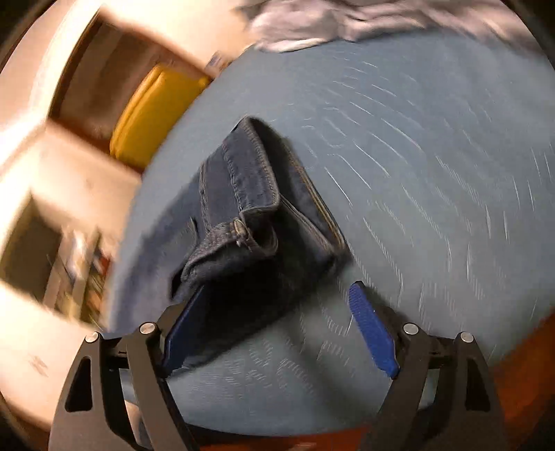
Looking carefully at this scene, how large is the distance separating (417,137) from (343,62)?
0.648 ft

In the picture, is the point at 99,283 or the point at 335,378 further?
the point at 99,283

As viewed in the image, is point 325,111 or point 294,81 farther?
point 294,81

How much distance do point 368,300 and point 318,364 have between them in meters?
0.06

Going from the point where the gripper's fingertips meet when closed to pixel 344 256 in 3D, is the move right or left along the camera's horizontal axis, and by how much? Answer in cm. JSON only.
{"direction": "right", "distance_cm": 3.9}

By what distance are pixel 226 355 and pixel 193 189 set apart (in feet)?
0.70

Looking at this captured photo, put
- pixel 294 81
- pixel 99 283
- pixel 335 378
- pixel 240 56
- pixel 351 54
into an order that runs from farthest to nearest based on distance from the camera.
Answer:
pixel 99 283
pixel 240 56
pixel 294 81
pixel 351 54
pixel 335 378

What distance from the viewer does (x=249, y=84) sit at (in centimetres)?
45.7

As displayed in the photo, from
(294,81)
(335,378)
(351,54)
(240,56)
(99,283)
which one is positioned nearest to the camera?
(335,378)

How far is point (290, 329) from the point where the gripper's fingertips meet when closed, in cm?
3.0

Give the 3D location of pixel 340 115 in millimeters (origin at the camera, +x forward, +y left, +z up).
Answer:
(182, -60, 112)

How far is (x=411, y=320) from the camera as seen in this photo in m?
0.09

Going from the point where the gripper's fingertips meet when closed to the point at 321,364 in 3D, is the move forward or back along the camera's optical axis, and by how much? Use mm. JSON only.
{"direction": "back", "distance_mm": 22}

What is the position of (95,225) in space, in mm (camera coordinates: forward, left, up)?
(1575, 1852, 46)

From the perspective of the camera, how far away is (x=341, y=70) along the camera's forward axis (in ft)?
0.71

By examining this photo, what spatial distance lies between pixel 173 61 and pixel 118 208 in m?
1.67

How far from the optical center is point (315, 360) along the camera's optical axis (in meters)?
0.11

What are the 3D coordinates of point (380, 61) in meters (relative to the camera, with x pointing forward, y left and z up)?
(0.174, -0.121, 0.200)

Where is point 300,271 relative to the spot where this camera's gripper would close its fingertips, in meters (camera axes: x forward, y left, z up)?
(0.006, -0.013, 0.010)

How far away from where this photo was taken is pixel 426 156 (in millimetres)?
111

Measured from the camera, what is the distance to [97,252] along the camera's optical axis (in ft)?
4.88

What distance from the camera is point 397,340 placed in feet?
0.21

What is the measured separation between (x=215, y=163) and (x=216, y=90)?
2.653ft

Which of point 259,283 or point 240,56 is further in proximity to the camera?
point 240,56

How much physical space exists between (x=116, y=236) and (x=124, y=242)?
130.9cm

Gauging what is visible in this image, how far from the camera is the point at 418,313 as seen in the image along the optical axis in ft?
0.28

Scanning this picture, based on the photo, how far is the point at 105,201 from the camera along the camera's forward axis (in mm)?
1789
